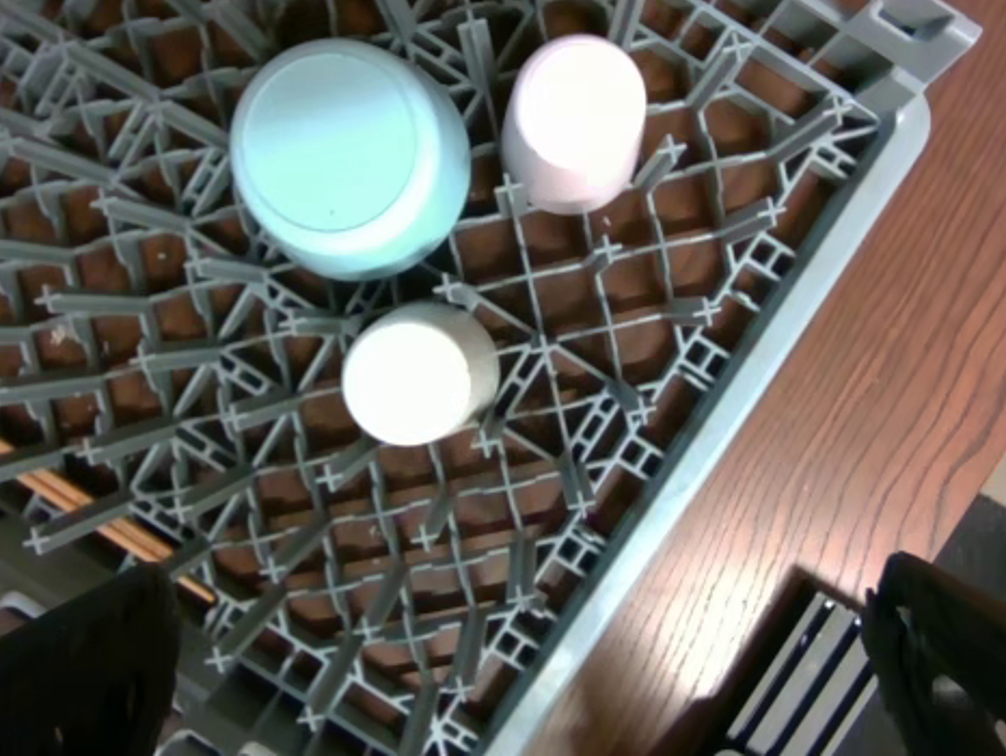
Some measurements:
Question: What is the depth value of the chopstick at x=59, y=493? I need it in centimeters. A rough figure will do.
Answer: ~41 cm

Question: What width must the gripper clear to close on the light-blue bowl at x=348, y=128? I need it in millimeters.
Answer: ~112 mm

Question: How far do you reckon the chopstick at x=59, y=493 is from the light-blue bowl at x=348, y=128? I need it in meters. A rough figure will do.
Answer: ~0.28 m

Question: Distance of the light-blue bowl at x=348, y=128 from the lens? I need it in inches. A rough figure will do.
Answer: ~13 in

